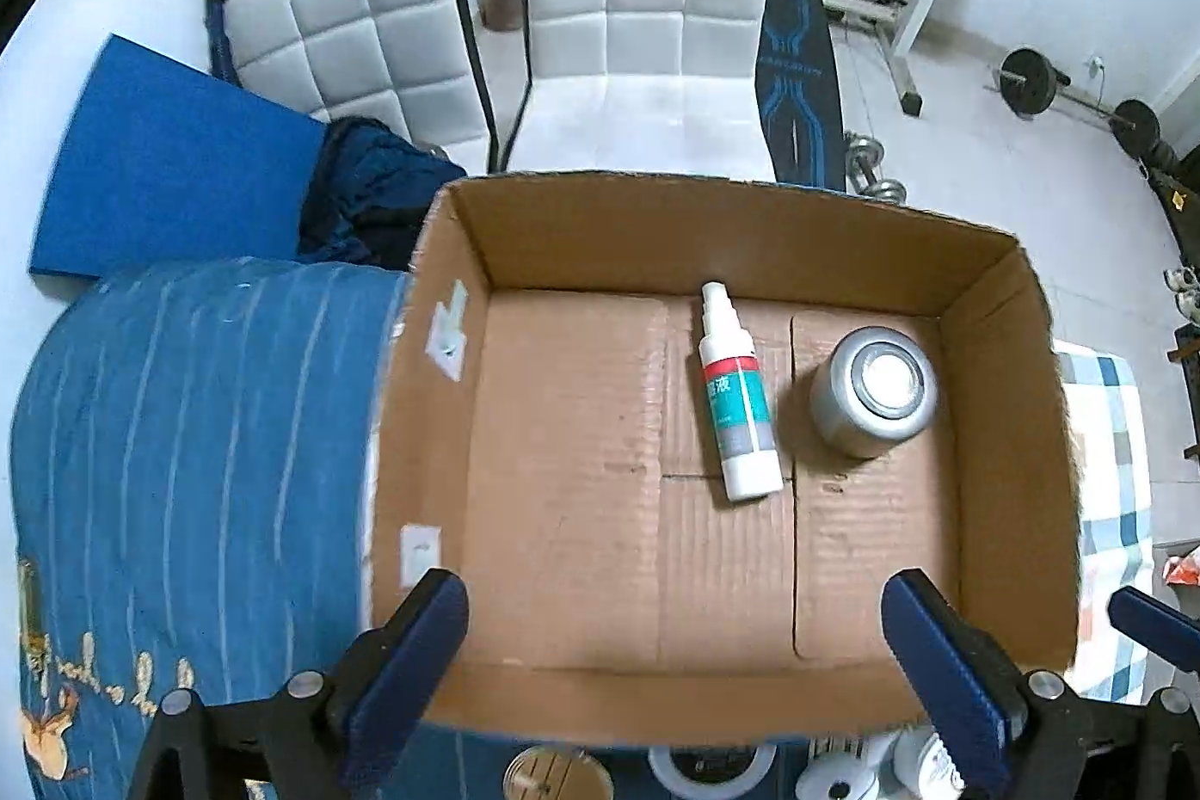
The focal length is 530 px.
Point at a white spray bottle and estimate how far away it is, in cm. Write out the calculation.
Pixel: (738, 396)
Edge pixels: (713, 281), (758, 499)
Span in pixels = √((758 - 713)² + (499 - 281)²) = 223 px
Physical span ≈ 13.6 cm
Depth = focal length × physical span / span in pixels = 530 × 13.6 / 223 = 32.3 cm
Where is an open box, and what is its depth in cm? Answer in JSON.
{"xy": [1005, 440], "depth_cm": 28.1}
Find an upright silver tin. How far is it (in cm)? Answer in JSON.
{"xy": [876, 392], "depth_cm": 28.2}
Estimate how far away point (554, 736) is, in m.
0.176
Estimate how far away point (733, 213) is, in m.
0.265
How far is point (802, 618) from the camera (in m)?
0.299
